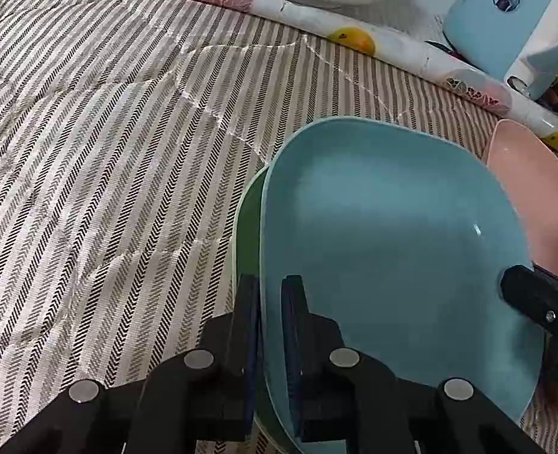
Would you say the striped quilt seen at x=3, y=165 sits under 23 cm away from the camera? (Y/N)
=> Y.
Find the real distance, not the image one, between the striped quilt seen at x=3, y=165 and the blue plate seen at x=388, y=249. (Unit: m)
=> The vector from the striped quilt seen at x=3, y=165 to the blue plate seen at x=388, y=249 has a length of 0.197 m.
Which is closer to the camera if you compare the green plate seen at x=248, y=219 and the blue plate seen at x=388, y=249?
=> For the green plate seen at x=248, y=219 versus the blue plate seen at x=388, y=249, closer to the camera is the green plate.
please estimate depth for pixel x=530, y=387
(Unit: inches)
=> Seen from the camera, pixel x=530, y=387 lies at a depth of 5.4 in.
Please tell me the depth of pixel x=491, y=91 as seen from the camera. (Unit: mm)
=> Pixel x=491, y=91 lies at roughly 274 mm from the camera.
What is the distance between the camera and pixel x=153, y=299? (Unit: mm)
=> The distance from the camera to pixel x=153, y=299 is 146 mm.
